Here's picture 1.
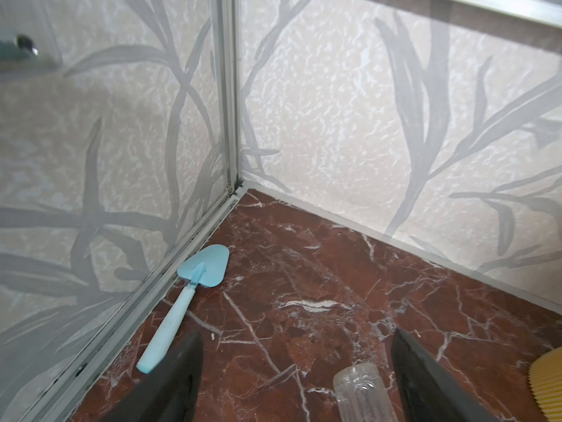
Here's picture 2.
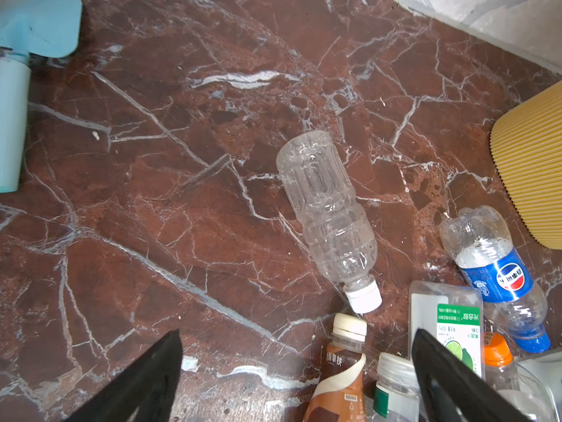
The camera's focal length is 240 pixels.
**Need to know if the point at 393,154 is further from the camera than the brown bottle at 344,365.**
Yes

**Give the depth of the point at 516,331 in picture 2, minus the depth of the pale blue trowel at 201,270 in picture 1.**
-5.4 inches

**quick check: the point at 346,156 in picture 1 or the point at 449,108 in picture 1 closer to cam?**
The point at 449,108 in picture 1

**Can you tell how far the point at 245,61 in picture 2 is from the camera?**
About 11.0 inches

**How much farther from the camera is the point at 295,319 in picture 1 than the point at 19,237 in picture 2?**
6.1 inches

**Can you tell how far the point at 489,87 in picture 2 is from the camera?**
About 13.3 inches

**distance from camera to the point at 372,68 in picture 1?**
About 14.0 inches

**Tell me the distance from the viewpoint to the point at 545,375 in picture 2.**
About 9.7 inches

